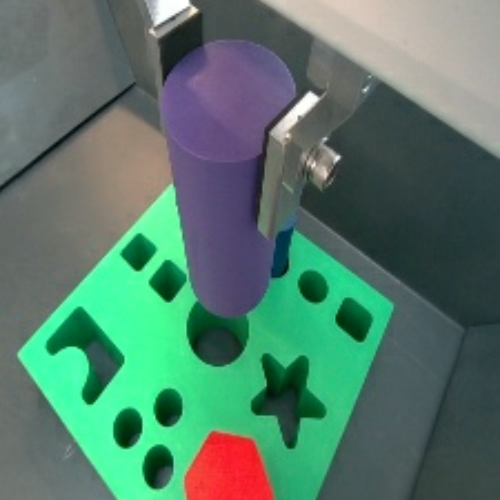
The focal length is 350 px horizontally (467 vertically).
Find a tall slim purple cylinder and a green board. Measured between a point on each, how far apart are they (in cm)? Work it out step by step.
Tall slim purple cylinder: pixel (218, 103), depth ≈ 12.8 cm
Green board: pixel (125, 363), depth ≈ 27.8 cm
Offset across the image ≈ 13.5 cm
Depth offset = 27.8 − 12.8 = 15.0 cm
Total distance = √(offset across the image² + depth offset²) = √(13.5² + 15.0²) = 20.2 cm
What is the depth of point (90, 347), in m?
0.337
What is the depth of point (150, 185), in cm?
43.9
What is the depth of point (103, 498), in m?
0.277
